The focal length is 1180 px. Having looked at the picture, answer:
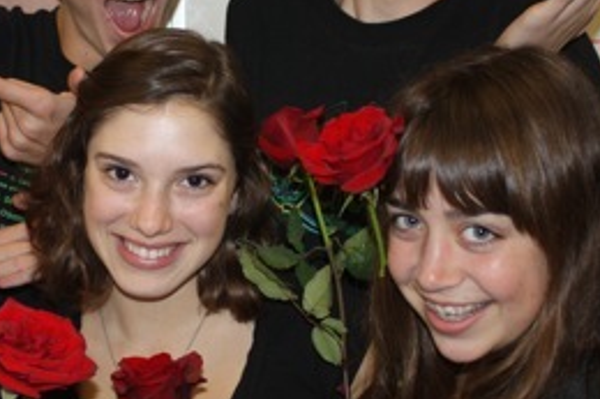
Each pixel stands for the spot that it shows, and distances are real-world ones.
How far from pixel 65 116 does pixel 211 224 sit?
1.35ft

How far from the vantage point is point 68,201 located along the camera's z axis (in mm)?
1905

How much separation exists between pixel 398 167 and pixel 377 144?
13 centimetres

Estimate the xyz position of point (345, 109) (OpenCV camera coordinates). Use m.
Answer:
(0.08, -0.16, 2.15)

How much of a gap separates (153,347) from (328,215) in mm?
354

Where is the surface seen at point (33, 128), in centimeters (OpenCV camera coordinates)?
(-46, -12, 202)

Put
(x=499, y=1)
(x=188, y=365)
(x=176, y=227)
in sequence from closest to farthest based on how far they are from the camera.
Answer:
(x=188, y=365) → (x=176, y=227) → (x=499, y=1)

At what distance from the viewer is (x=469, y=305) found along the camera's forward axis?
1519 mm

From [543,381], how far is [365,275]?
30 cm

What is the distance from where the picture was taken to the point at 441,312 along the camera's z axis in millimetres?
1533

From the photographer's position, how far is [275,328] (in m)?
1.85

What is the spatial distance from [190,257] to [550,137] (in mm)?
583

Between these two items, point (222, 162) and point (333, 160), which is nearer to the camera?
point (333, 160)

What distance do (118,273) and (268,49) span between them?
0.70 metres

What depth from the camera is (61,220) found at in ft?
6.26

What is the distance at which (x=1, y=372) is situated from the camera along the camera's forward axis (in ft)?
4.32

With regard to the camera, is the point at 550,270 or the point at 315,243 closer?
the point at 550,270

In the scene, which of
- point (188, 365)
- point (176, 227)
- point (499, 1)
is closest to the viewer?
point (188, 365)

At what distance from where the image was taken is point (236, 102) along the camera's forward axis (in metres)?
1.83

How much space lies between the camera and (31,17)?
2.40m

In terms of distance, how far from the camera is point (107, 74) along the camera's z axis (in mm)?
1823

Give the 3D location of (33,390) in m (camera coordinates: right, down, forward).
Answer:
(-0.30, 0.21, 1.31)

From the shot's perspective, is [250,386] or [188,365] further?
[250,386]
